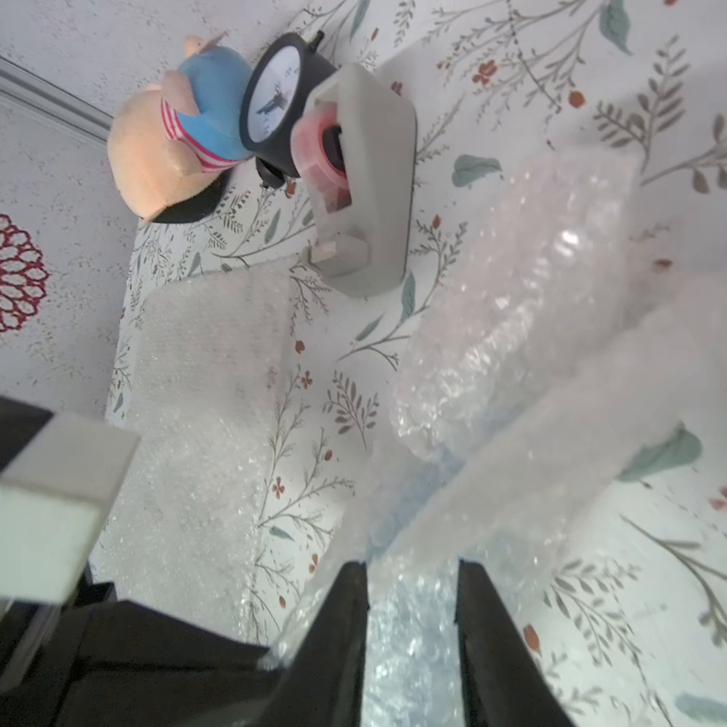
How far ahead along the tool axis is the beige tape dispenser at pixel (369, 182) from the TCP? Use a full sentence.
The forward distance from the fingertips along the approach axis to the beige tape dispenser at pixel (369, 182) is 7.3 in.
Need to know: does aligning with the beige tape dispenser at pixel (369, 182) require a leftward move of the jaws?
yep
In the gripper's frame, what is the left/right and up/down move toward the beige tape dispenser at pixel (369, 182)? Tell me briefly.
Move 1.0 in to the left and 2.6 in up.
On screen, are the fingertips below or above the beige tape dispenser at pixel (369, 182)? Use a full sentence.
The fingertips appear below the beige tape dispenser at pixel (369, 182) in the camera image.
